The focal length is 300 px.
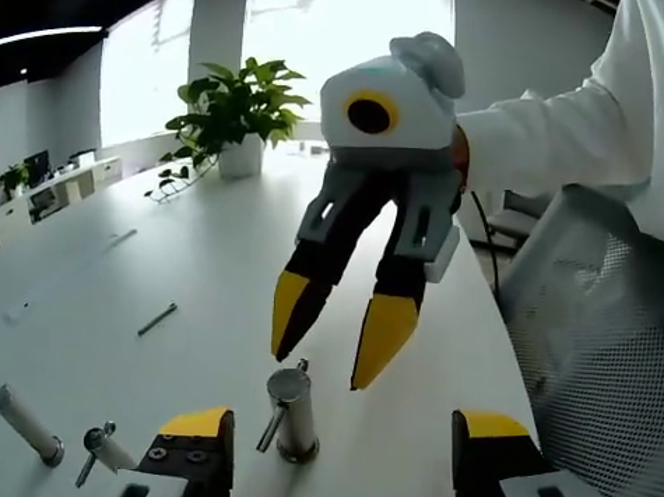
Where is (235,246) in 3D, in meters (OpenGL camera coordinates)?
(-0.133, 0.005, -0.394)

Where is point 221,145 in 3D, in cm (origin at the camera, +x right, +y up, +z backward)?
(-28.5, 27.3, -70.1)

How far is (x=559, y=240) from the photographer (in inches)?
9.63

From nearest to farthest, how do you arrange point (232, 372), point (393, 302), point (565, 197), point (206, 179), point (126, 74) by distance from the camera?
point (393, 302)
point (232, 372)
point (565, 197)
point (206, 179)
point (126, 74)

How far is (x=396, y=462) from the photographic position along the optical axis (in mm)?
137

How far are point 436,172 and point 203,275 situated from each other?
275 millimetres

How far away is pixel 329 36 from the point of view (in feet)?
6.57

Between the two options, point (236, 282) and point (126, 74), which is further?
point (126, 74)

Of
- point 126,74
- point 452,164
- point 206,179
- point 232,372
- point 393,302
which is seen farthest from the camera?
point 126,74

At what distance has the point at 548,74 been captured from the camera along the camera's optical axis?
1.63 meters

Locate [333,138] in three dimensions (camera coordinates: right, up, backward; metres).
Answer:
(0.001, 0.066, -0.169)

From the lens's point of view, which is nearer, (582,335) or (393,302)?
(393,302)

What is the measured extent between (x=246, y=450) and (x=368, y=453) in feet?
0.24

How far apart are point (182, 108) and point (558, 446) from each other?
11.154 feet

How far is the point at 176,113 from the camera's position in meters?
2.59

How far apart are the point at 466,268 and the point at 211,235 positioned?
0.37 meters

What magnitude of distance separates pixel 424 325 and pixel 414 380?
0.07 meters

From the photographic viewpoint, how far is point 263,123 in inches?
27.46

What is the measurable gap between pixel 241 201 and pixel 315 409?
499 millimetres

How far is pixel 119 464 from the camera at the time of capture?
8.1 centimetres

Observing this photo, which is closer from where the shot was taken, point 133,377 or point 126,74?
point 133,377

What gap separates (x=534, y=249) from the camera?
273 millimetres

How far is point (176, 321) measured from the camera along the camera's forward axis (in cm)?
24.6
